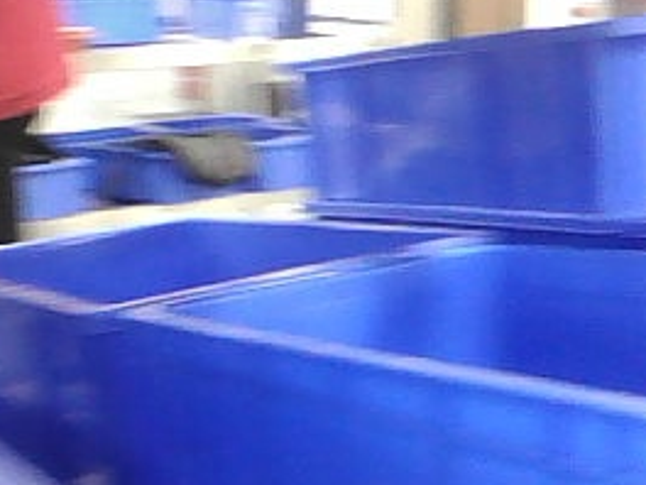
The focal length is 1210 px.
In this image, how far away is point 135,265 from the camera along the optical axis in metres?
1.05

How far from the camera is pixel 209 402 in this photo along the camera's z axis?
0.64m

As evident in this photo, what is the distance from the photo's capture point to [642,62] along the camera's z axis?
94.6 centimetres

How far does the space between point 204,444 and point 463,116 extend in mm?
506

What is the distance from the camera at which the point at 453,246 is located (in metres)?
0.92

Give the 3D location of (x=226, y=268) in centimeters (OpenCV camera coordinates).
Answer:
(-8.6, 2.3, 107.5)

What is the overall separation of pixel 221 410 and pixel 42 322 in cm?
20.3

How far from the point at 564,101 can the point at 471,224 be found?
132mm

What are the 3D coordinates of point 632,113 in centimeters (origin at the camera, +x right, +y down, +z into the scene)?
(23.3, -9.6, 95.1)

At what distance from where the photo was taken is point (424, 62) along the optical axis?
110.2 centimetres

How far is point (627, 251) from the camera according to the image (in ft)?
2.75

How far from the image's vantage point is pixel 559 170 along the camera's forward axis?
3.232ft

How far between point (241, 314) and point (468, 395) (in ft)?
1.06

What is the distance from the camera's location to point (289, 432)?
58.3 centimetres

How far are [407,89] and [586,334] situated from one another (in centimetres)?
35.7

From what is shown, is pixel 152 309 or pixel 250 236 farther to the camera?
pixel 250 236

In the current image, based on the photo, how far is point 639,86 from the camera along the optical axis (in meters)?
0.95

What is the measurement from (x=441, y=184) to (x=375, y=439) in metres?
0.60

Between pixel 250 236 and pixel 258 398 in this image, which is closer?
pixel 258 398

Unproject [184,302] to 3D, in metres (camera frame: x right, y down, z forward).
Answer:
(-0.087, 0.037, 0.753)
